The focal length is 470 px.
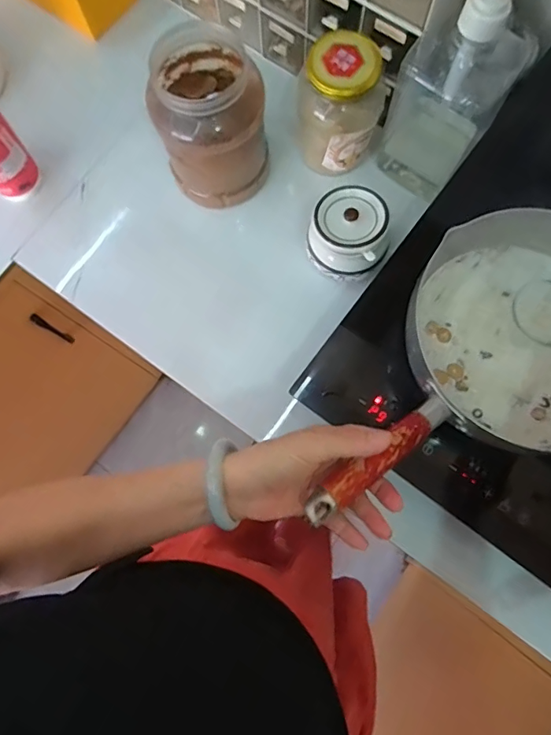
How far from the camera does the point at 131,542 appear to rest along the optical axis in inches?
14.36

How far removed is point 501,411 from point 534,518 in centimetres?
21.8

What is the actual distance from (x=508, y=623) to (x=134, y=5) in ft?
3.206

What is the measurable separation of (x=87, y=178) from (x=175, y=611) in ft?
1.897

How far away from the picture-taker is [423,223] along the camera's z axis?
0.526 meters

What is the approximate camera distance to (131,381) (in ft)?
3.438

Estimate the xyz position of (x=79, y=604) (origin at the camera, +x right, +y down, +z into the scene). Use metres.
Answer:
(-0.199, 0.242, 0.477)

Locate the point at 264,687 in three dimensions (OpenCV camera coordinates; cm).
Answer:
(-1.1, 32.6, 47.8)

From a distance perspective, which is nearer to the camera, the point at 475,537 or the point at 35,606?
the point at 35,606

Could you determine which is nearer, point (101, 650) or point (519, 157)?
point (101, 650)

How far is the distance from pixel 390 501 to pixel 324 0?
57.3 cm

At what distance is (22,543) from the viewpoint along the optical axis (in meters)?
0.337

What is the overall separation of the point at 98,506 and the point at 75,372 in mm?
622

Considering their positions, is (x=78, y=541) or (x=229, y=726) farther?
(x=229, y=726)

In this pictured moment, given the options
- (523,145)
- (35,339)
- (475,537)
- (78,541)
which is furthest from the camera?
(35,339)

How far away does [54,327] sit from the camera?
82.2 cm

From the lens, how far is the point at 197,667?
1.608 feet

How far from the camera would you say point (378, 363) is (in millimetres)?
510

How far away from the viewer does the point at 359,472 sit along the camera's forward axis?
363 millimetres

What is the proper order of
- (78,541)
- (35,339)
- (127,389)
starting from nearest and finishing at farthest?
1. (78,541)
2. (35,339)
3. (127,389)

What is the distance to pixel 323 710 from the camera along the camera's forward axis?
45.4cm

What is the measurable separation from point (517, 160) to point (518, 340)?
0.998 feet

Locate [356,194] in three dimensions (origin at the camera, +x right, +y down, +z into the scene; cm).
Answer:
(9.3, -19.8, 53.6)
